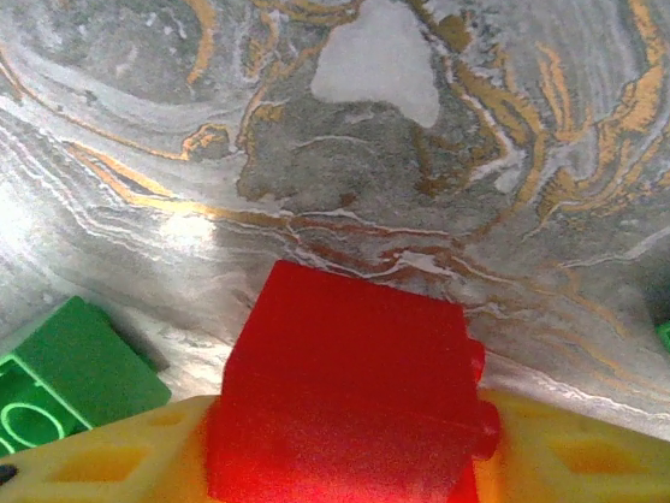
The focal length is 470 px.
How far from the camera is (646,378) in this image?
0.10 metres

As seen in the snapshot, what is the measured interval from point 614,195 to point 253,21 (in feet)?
0.22

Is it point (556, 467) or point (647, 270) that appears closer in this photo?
point (556, 467)

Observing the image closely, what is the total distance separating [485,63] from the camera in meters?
0.07

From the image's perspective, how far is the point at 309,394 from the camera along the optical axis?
0.230 feet

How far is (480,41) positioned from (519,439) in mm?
61

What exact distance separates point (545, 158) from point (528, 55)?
1.7 centimetres

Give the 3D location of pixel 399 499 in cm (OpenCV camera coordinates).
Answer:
(1.1, 4.0, 7.7)

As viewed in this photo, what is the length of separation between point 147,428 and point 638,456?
73mm

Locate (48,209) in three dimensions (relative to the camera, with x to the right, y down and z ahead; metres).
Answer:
(-0.059, -0.009, 0.096)

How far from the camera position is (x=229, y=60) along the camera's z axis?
0.254 feet

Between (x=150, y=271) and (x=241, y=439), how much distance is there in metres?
0.04

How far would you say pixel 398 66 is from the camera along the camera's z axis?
7.4 cm

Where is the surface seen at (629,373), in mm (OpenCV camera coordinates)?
(61, 25, 96)

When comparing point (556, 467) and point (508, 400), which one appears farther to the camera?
point (508, 400)

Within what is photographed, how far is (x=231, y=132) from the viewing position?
3.28 inches

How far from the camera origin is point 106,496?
0.194ft

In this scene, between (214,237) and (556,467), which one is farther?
(214,237)

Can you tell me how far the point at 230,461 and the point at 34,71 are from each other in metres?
0.08

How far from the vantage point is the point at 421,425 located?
69 millimetres

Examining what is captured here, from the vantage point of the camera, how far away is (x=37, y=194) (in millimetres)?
95
